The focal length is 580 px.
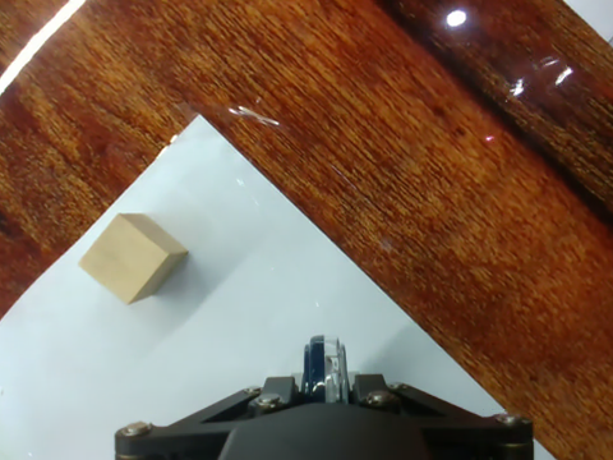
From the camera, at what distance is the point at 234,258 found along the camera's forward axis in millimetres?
291

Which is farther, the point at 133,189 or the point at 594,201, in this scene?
the point at 133,189

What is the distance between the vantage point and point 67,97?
29.7 cm

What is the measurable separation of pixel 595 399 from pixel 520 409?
0.04 metres

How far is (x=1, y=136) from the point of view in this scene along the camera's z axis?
0.30m

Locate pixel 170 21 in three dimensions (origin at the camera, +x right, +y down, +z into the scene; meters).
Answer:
(-0.068, -0.104, 0.291)

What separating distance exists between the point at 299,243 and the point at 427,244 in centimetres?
6.3

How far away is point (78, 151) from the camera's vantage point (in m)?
0.30

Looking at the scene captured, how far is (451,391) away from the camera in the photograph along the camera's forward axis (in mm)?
282

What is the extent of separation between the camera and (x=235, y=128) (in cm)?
29.0

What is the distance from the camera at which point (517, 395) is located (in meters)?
0.28

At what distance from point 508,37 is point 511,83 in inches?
0.87

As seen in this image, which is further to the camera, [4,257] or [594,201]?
[4,257]

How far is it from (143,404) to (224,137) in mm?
140

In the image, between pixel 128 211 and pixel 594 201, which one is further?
pixel 128 211

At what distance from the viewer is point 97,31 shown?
295 millimetres

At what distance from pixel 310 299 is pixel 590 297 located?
13.6cm

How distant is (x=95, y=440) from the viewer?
30.0 centimetres

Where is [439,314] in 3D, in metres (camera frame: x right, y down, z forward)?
(0.066, 0.042, 0.282)

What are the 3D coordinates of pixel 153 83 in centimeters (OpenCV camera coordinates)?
(-7.6, -7.3, 29.3)

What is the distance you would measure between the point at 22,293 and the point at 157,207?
82mm
